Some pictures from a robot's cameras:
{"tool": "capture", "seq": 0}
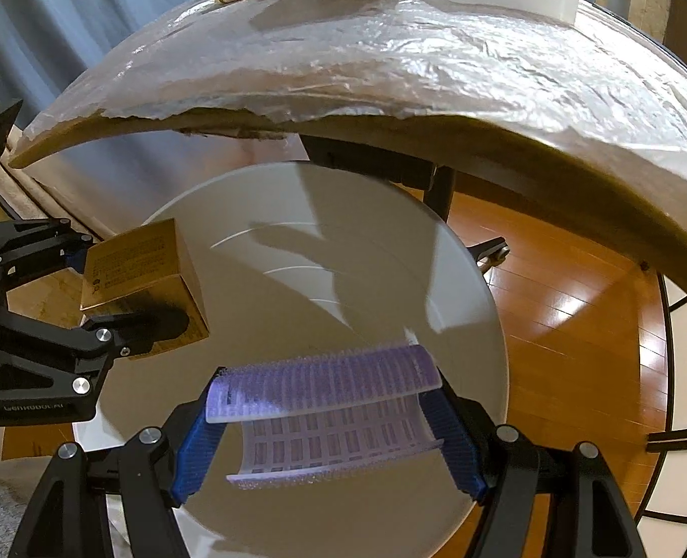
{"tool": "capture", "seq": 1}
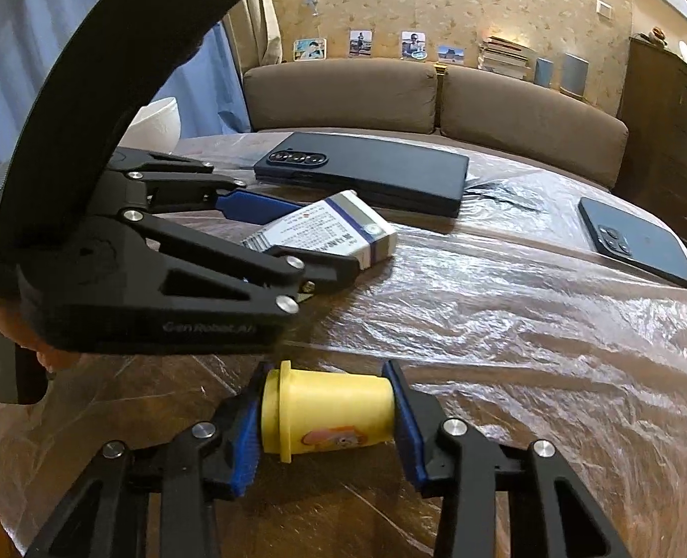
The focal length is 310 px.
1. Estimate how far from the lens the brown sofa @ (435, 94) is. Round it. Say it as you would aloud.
one hundred thirteen centimetres
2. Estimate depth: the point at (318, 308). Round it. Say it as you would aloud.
fifteen centimetres
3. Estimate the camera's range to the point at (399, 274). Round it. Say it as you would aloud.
sixteen centimetres
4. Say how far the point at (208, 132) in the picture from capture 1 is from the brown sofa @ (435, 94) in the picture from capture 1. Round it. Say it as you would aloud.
one hundred centimetres
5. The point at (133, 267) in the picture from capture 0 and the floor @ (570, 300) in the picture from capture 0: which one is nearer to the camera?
the point at (133, 267) in the picture from capture 0
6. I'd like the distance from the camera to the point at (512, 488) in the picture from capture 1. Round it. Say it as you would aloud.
six centimetres
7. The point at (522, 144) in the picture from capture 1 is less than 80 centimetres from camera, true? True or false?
false
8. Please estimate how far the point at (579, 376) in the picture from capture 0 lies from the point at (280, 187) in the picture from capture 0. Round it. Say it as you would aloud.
ninety-nine centimetres
